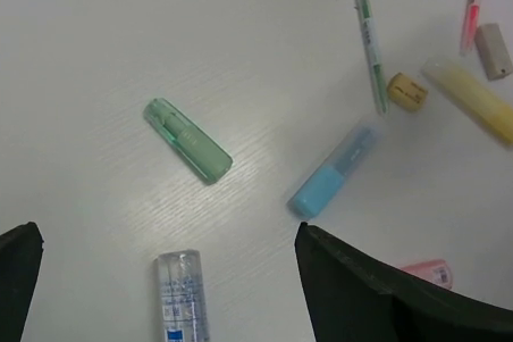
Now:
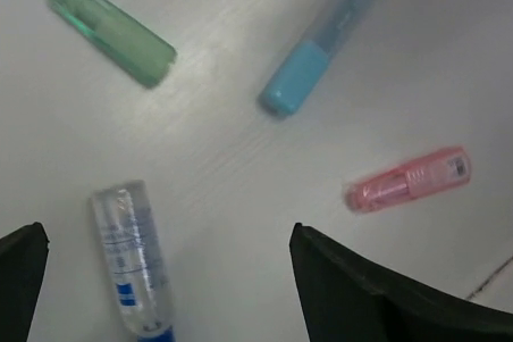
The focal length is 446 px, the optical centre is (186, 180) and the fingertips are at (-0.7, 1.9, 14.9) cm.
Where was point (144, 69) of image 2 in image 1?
[207, 170]
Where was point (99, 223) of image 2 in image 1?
[161, 279]
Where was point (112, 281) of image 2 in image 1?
[165, 330]
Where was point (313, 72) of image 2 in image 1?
[332, 187]
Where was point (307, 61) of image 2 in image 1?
[327, 179]
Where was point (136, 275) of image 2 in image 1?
[187, 324]
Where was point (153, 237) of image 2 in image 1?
[202, 298]
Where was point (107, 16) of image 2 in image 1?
[186, 129]
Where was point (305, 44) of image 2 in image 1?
[326, 167]
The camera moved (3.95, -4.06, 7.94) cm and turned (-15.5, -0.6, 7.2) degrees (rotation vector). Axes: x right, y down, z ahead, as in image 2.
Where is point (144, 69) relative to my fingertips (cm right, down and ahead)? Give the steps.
In image 1: (207, 170)
Lens distortion: small
Corrected for the turn = (207, 170) rotated by (15.5, 0.6, -7.2) degrees = (203, 43)
Shift in x = 203 − 144 = 59 px
Pixels from centre = 203 − 186 = 17 px
Depth = (focal length × move right − pixels from centre × move ahead) ÷ shift = (446 × 3.95 − 17 × 7.94) ÷ 59 = (1761.7 − 134.98) ÷ 59 = 1626.72 ÷ 59 = 27.6 cm
Right of the camera = (x − centre x) × depth ÷ focal length = (144 − 186) × 27.6 ÷ 446 = -2.6 cm
Down from the camera = (y − centre y) × depth ÷ focal length = (69 − 180) × 27.6 ÷ 446 = -6.9 cm
From the fingertips = (right, down, depth) − fingertips = (-2.6, -6.9, 27.6) − (-0.7, 1.9, 14.9) = (-1.9, -8.8, 12.7) cm
Between the fingers? no
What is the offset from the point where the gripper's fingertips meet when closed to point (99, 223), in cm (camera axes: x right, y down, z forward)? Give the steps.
In image 1: (161, 279)
Lens distortion: small
Corrected for the turn = (161, 279) rotated by (15.5, 0.6, -7.2) degrees = (171, 159)
Shift in x = 171 − 99 = 72 px
Pixels from centre = 171 − 186 = -15 px
Depth = (focal length × move right − pixels from centre × move ahead) ÷ shift = (446 × 3.95 − (-15) × 7.94) ÷ 72 = (1761.7 − (-119.1)) ÷ 72 = 1880.8 ÷ 72 = 26.1 cm
Right of the camera = (x − centre x) × depth ÷ focal length = (99 − 186) × 26.1 ÷ 446 = -5.1 cm
Down from the camera = (y − centre y) × depth ÷ focal length = (223 − 180) × 26.1 ÷ 446 = 2.5 cm
From the fingertips = (right, down, depth) − fingertips = (-5.1, 2.5, 26.1) − (-0.7, 1.9, 14.9) = (-4.4, 0.6, 11.2) cm
Between the fingers? no
